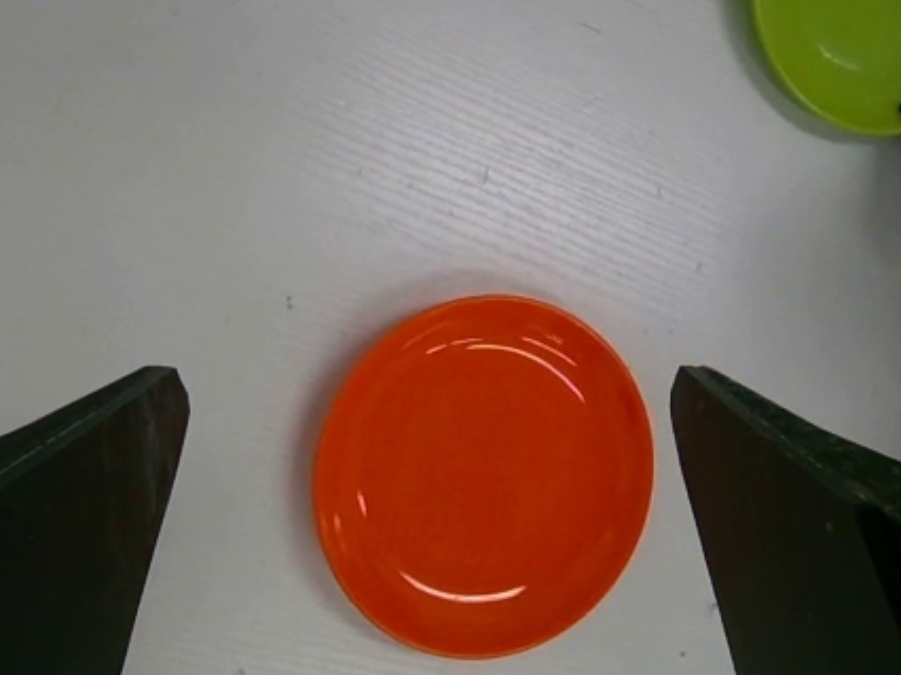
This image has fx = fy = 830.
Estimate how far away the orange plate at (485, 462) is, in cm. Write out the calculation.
Real size ≈ 14.9 cm
Opposite edges: (483, 297), (483, 657)
Size in the image = 657 - 297 = 360 px
Depth = focal length · real size / size in the image = 830 · 14.9 / 360 = 34.4 cm
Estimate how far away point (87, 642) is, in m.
0.11
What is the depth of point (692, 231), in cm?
38.7
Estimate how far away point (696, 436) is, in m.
0.14
